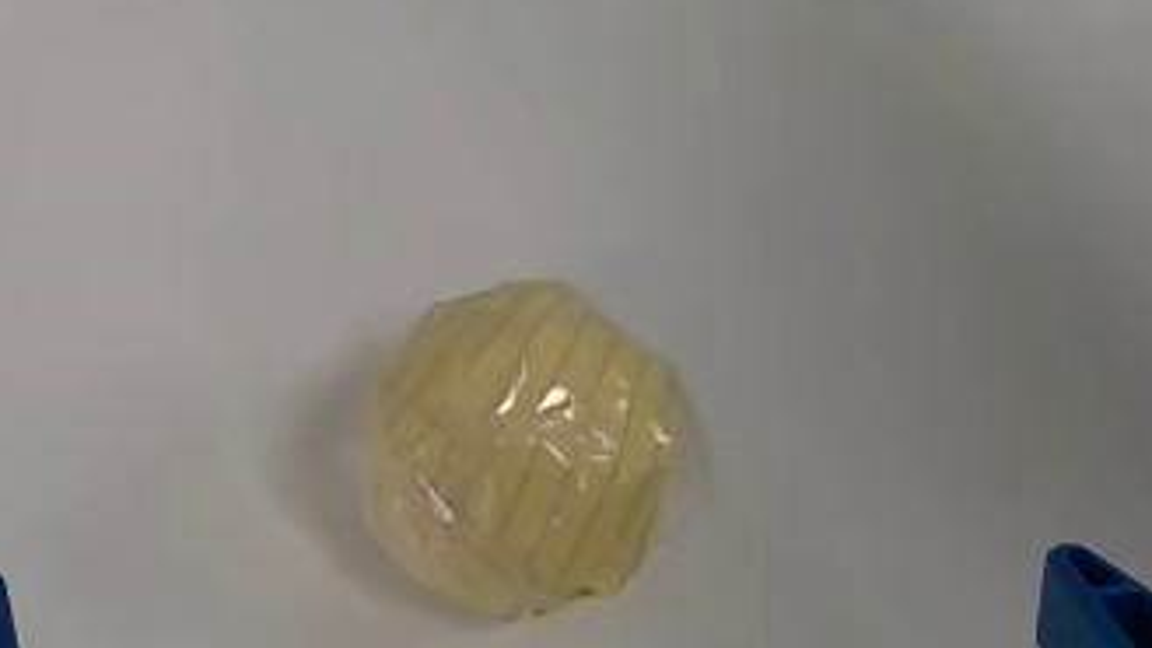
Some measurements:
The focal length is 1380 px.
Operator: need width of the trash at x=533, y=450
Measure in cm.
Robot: 6.5cm
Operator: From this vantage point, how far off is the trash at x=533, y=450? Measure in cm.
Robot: 26.6cm
